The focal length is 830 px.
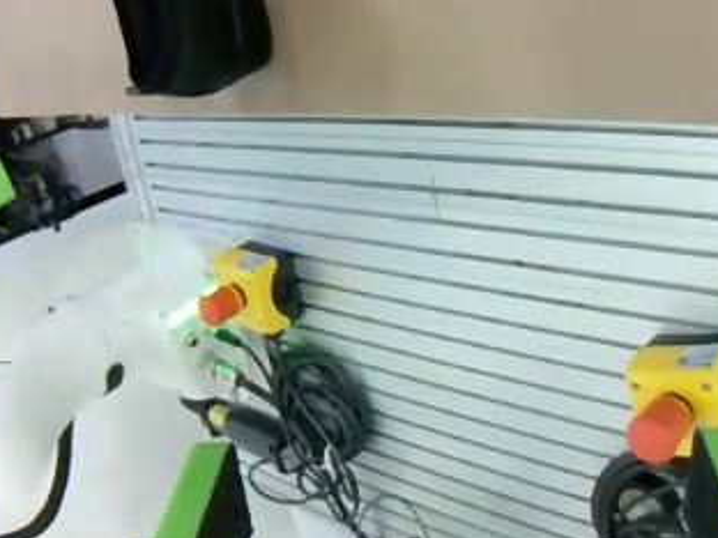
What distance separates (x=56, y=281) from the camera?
1.235 m

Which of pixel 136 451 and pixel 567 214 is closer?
pixel 567 214

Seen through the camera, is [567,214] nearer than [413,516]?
Yes

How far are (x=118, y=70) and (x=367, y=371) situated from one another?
40.6 centimetres

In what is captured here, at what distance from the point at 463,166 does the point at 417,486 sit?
414 millimetres

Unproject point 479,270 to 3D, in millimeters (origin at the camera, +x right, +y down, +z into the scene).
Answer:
(104, 1, 720)

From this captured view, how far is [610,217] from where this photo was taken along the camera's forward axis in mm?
603

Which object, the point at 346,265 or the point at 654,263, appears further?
the point at 346,265

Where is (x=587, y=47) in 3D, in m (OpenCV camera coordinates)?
(0.118, -0.115, 0.410)

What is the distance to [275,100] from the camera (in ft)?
1.952

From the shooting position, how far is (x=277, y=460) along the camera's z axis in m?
1.037

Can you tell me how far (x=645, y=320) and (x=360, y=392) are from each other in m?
0.384

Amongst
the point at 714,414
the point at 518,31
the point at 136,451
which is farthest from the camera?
the point at 136,451

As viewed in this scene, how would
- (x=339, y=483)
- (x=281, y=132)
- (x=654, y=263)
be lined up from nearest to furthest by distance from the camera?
1. (x=654, y=263)
2. (x=281, y=132)
3. (x=339, y=483)

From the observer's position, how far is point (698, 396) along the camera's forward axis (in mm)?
545

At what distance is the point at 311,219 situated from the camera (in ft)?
2.781

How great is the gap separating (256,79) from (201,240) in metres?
0.443

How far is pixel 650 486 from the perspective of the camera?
66.1 cm

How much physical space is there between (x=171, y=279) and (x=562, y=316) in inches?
18.99

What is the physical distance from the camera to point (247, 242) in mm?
945

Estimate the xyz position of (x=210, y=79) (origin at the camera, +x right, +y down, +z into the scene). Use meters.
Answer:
(-0.100, -0.124, 0.537)

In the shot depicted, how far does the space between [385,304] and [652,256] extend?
0.308 m

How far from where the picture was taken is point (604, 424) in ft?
2.293
